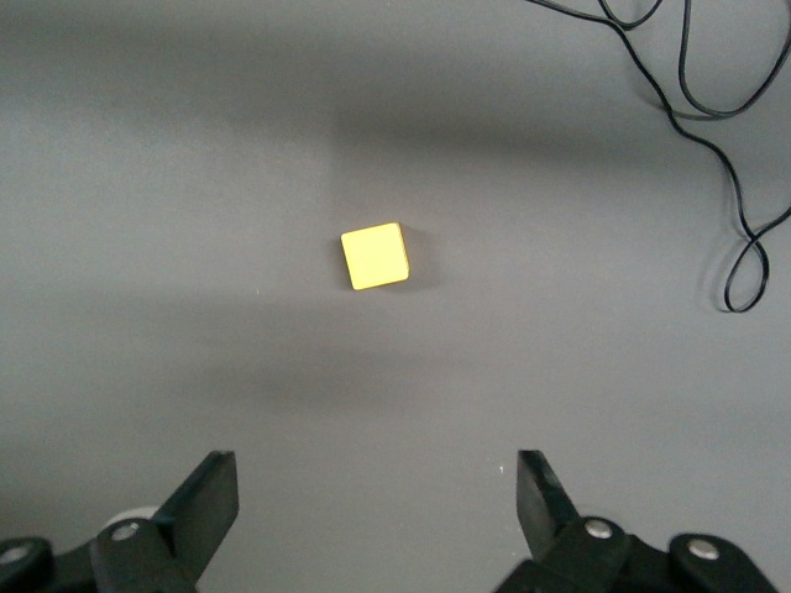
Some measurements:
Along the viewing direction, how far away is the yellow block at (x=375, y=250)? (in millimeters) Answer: about 414 mm
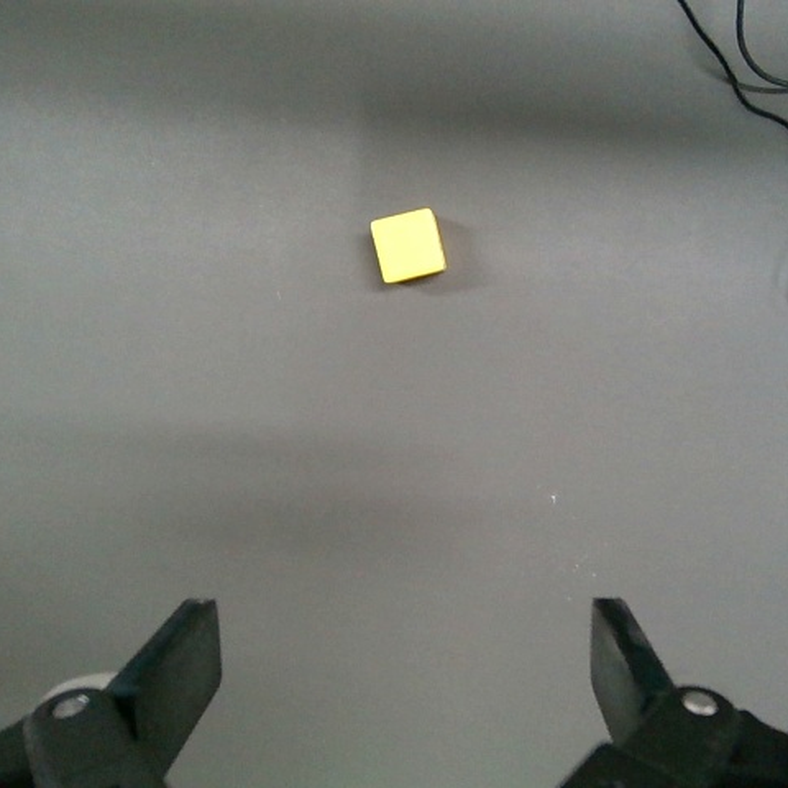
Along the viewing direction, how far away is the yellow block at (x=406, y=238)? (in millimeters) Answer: about 506 mm
